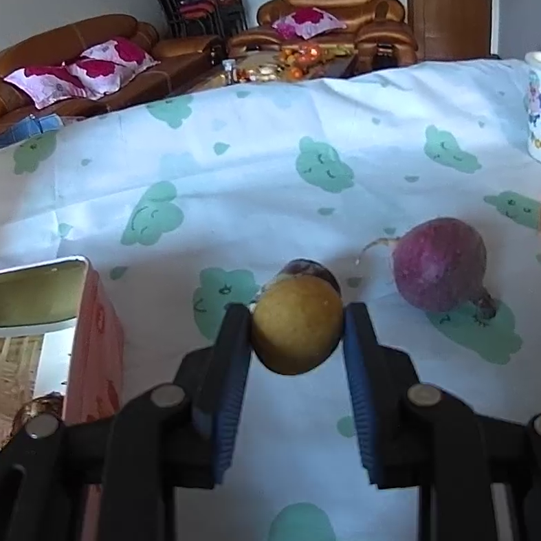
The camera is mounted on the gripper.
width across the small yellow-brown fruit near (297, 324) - 24 millimeters
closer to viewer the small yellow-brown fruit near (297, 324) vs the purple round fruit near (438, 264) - the small yellow-brown fruit
